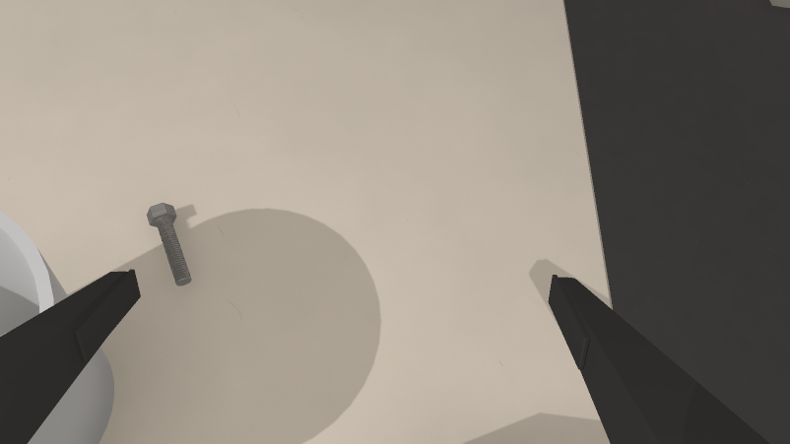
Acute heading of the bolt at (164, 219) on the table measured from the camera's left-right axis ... 63 degrees
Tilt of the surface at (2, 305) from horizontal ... 80 degrees
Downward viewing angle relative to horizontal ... 62 degrees
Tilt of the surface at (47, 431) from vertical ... 10 degrees
